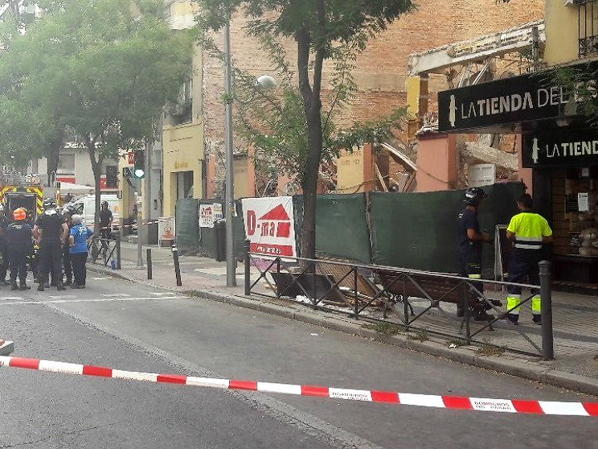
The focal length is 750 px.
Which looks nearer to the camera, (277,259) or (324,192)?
(277,259)

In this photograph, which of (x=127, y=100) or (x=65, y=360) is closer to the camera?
(x=65, y=360)

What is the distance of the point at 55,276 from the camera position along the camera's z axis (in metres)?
16.6

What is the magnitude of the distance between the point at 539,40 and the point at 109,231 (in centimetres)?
1773

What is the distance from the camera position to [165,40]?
2486 centimetres

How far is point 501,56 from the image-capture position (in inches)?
703

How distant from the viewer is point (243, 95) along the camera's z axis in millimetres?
17551

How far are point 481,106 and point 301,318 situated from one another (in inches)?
198

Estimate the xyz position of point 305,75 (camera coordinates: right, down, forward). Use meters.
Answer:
(0.11, -2.75, 13.91)

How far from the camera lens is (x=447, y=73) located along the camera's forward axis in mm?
20547

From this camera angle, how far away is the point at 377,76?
100ft

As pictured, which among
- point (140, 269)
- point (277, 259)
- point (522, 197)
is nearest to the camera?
point (522, 197)

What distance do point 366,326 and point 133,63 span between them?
15704mm

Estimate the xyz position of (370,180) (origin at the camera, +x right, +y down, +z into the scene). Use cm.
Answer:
(227, -139, 2393)

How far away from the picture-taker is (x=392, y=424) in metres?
6.10

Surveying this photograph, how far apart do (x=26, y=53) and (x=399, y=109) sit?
16.5m

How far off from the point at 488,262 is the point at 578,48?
4.40 metres

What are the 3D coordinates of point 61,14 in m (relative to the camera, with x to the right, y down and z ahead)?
(-8.18, -7.24, 25.80)

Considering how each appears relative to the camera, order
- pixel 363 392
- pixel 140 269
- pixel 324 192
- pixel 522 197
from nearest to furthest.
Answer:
pixel 363 392 → pixel 522 197 → pixel 140 269 → pixel 324 192

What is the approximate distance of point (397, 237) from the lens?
15894 mm

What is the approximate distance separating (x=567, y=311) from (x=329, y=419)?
23.1 feet

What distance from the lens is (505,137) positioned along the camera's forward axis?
76.5 ft

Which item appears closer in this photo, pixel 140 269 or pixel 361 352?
pixel 361 352
